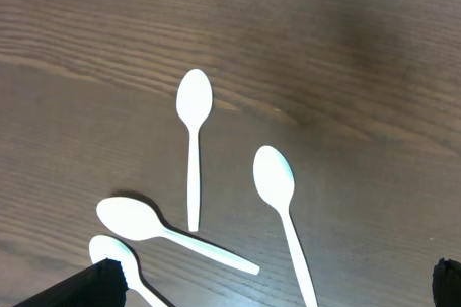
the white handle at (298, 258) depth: 31.5 cm
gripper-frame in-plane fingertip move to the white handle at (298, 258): Right: 2.3 cm, then down: 15.0 cm
